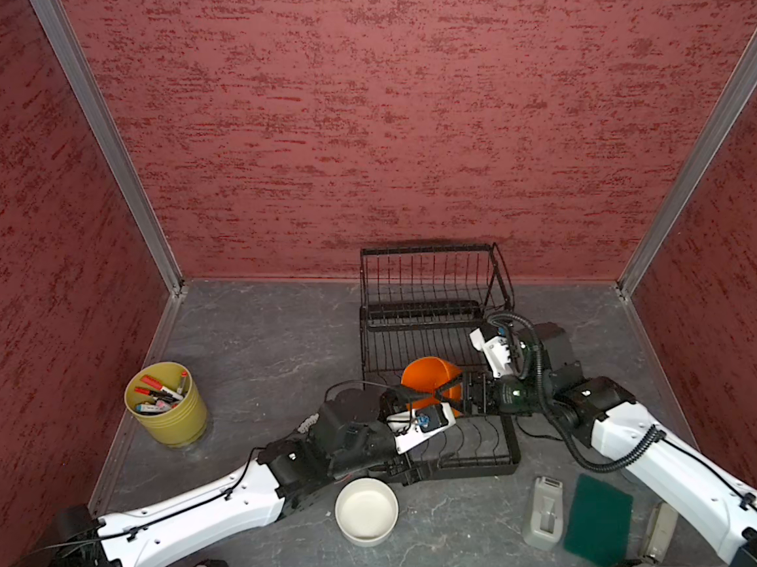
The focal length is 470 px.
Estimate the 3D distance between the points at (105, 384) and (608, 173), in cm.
115.1
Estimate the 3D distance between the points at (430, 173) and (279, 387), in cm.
56.7
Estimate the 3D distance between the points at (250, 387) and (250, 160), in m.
0.486
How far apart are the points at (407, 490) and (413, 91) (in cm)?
74.5
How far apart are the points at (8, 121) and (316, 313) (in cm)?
67.3
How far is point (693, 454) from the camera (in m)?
0.497
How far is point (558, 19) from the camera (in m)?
0.797
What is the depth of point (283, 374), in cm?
105.7
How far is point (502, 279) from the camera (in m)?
0.901
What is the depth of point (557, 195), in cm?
106.7
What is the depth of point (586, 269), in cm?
124.5
